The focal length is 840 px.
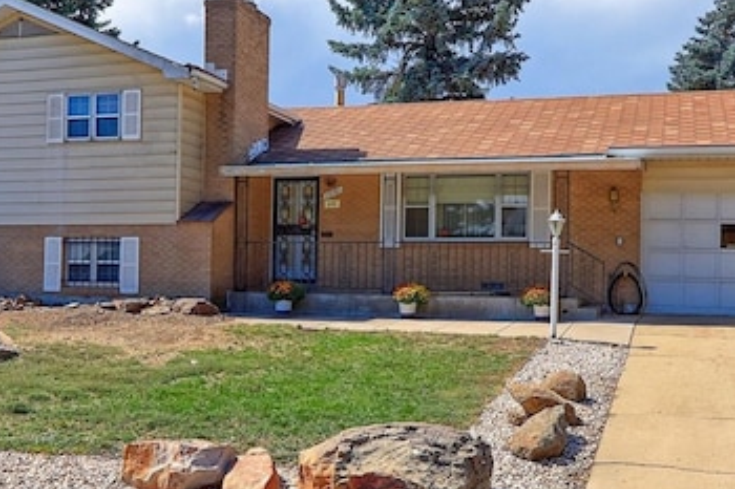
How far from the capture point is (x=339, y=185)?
1637cm

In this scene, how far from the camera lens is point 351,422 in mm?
6662

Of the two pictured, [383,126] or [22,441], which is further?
[383,126]

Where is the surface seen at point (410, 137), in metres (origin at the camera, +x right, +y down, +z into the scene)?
(0.87, -2.14, 16.71)

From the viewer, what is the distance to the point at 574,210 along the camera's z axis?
14790 millimetres

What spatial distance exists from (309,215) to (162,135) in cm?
315

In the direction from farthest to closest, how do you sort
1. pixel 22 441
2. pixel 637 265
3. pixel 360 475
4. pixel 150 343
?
pixel 637 265 → pixel 150 343 → pixel 22 441 → pixel 360 475

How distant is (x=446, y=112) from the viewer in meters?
18.5

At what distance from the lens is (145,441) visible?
586cm

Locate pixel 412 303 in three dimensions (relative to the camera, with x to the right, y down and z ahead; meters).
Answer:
(0.78, 0.99, 14.17)

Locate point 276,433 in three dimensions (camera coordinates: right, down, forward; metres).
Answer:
(-0.68, 1.43, 6.45)

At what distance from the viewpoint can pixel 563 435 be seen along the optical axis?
6147 mm

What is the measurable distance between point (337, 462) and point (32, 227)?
13.8 m

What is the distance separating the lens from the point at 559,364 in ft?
30.4

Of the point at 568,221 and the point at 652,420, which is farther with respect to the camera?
the point at 568,221

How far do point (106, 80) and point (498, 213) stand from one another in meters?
7.98

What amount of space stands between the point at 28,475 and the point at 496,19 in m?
28.7

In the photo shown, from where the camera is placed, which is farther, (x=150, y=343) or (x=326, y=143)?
(x=326, y=143)

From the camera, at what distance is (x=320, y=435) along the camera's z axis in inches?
250

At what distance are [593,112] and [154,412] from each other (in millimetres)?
12205

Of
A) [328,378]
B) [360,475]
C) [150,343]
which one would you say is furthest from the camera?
[150,343]

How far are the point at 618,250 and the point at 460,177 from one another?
3199mm

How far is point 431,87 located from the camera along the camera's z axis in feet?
106
